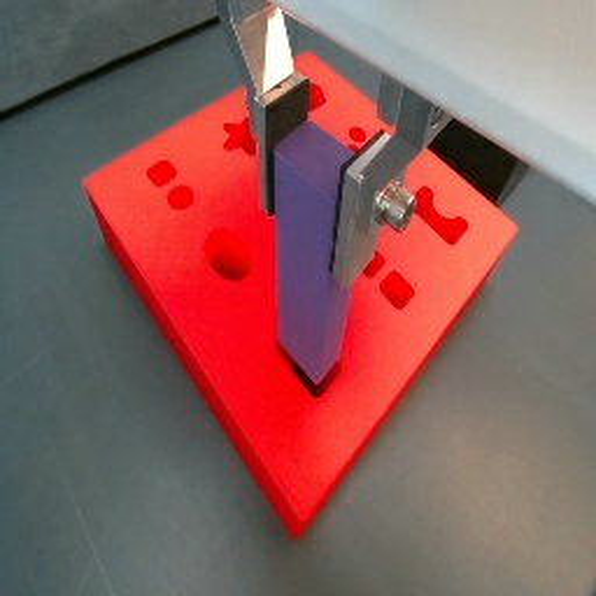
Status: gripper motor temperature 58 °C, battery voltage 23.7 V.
<question>What's the depth to the red block at column 210, row 327 (mm)?</question>
<answer>Roughly 214 mm</answer>
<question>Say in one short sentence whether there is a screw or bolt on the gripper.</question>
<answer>Yes, there is a bolt on one of the gripper's fingers.</answer>
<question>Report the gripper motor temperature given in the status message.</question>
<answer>58 °C</answer>
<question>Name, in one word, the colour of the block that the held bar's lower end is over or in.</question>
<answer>Red</answer>
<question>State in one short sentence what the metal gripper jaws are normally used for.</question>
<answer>They are normally used for grasping and holding objects.</answer>
